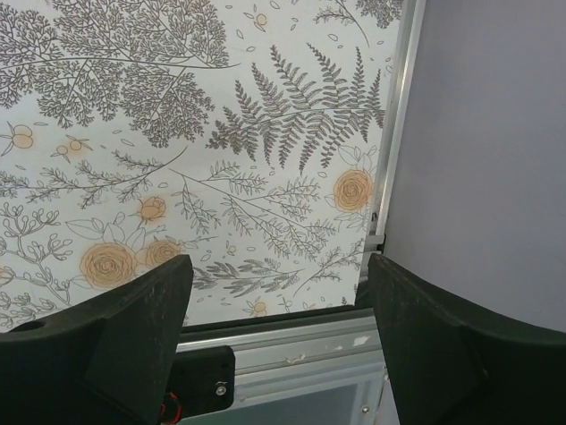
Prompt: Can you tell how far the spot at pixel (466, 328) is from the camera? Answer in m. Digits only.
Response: 0.07

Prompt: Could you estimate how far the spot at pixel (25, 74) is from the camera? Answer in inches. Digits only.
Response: 9

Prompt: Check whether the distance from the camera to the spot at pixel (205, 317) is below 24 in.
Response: Yes

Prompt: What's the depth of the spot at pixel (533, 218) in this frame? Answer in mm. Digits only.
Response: 242

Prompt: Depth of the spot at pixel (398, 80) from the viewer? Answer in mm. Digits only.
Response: 310

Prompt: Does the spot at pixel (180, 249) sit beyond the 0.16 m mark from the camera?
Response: Yes

